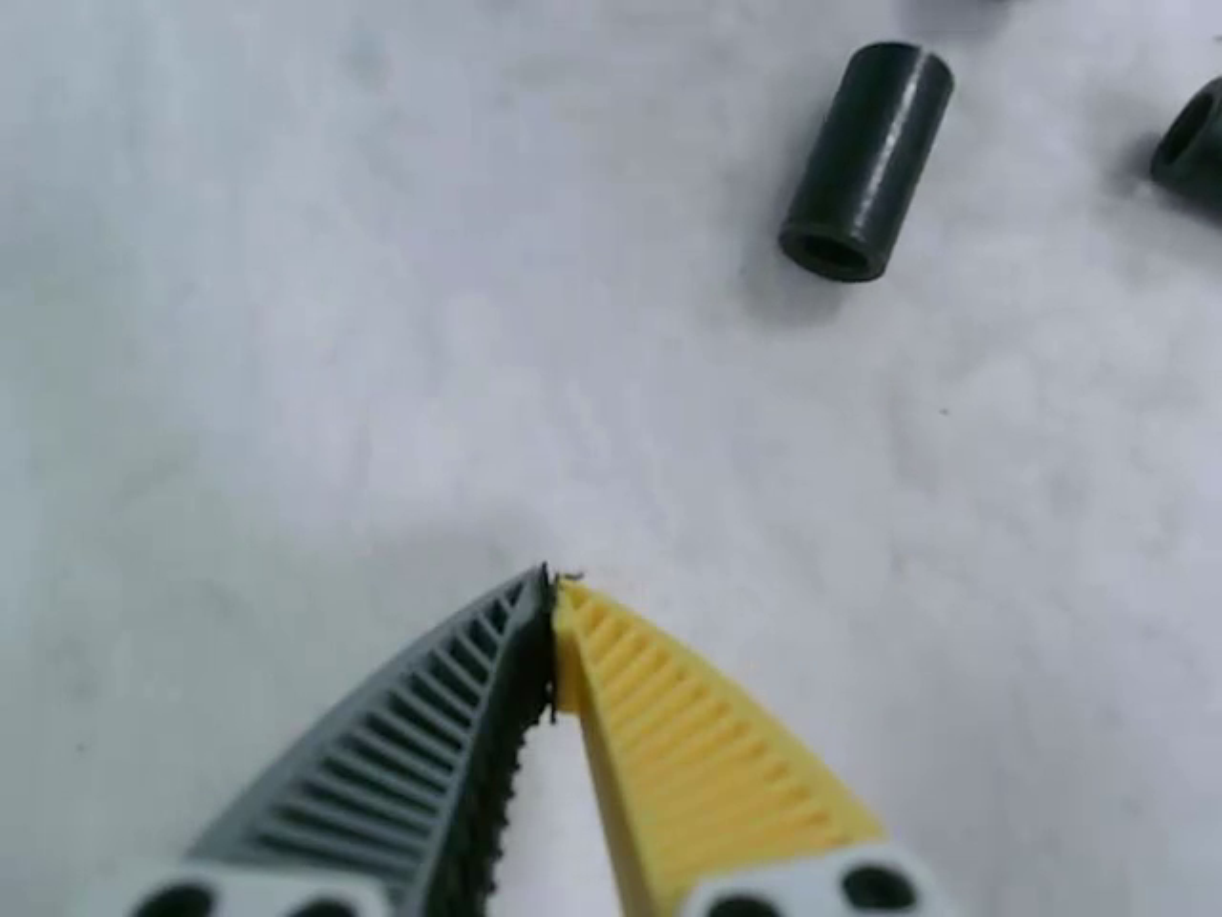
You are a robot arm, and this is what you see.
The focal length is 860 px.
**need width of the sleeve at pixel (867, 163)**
0.017 meters

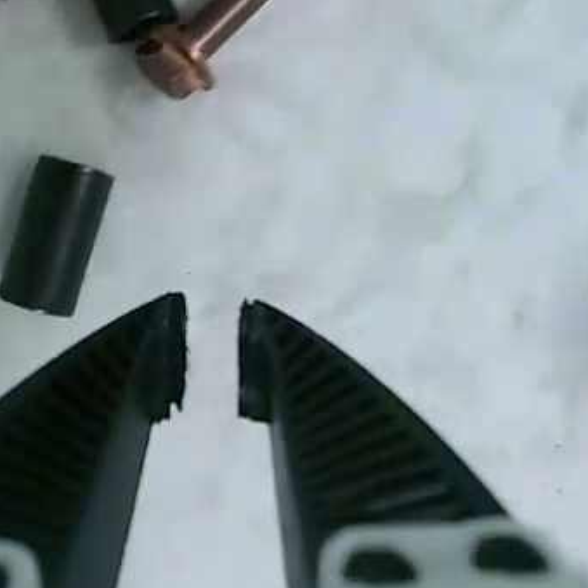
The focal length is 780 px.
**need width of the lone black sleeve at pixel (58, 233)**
0.017 meters

